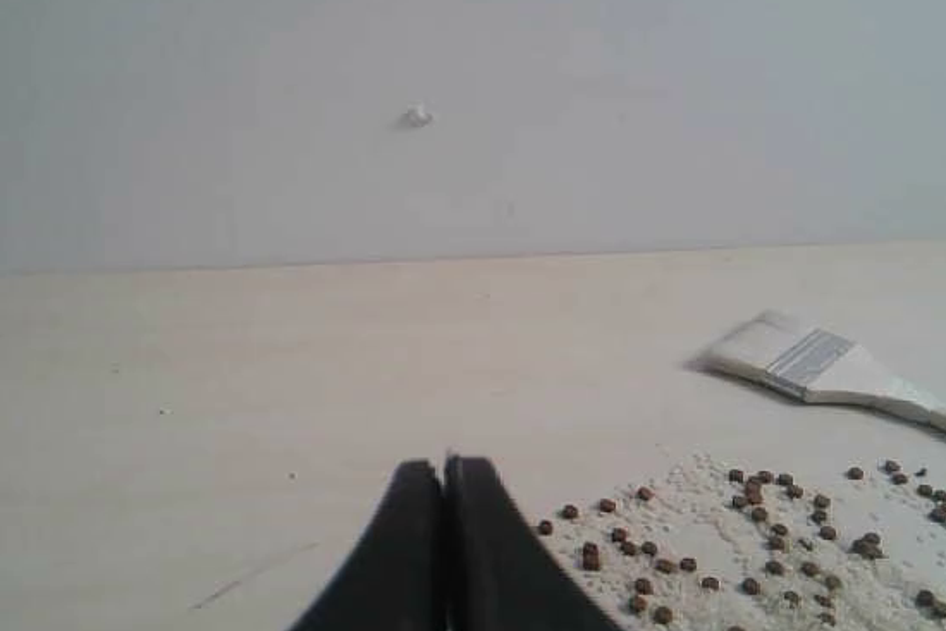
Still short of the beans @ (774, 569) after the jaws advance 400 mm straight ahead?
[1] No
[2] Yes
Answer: [1] No
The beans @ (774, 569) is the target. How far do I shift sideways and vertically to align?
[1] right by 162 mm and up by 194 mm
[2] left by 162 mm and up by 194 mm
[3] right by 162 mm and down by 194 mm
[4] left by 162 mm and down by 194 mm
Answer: [3] right by 162 mm and down by 194 mm
